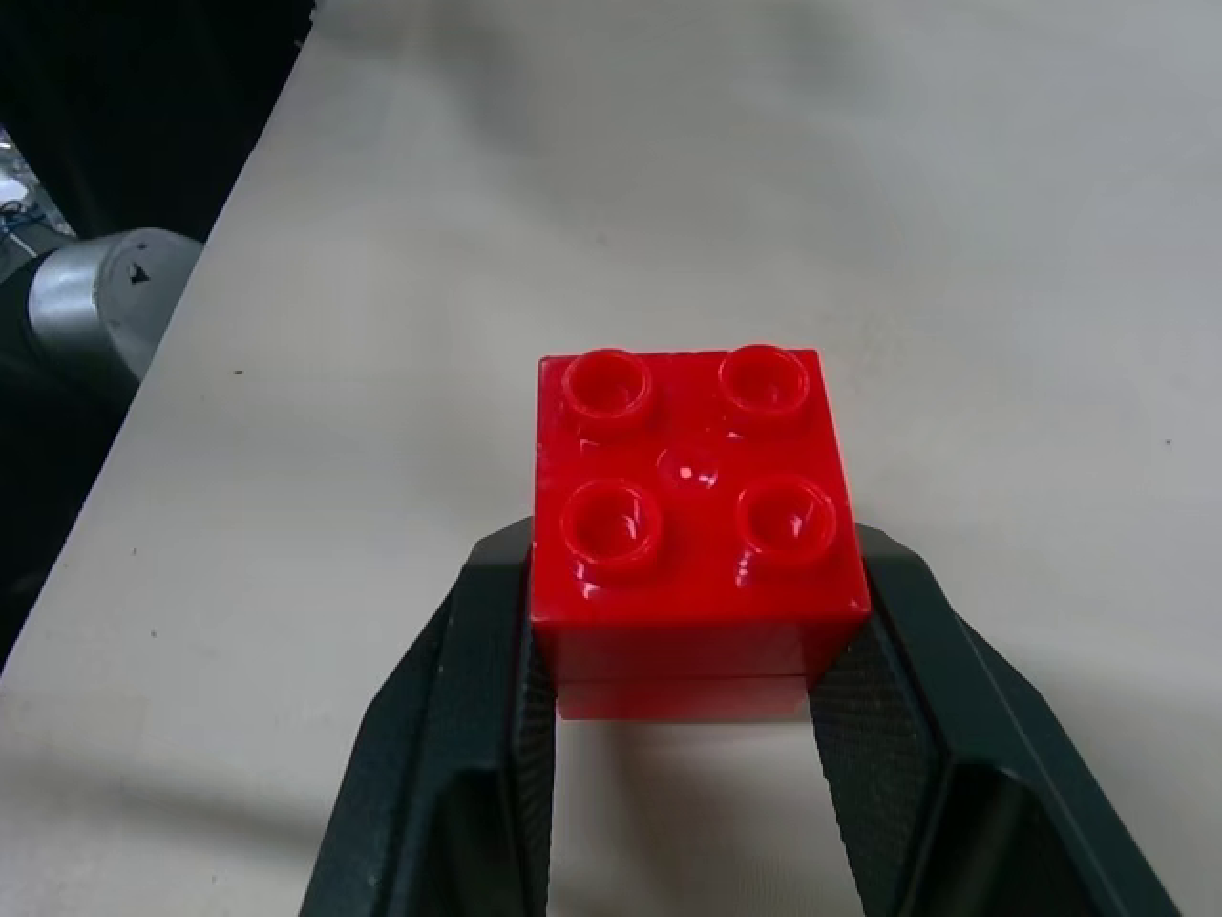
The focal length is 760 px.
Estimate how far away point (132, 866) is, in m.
0.092
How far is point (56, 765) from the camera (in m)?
0.099
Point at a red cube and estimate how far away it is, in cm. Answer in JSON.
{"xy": [697, 558], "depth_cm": 7.1}
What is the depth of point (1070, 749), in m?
0.061
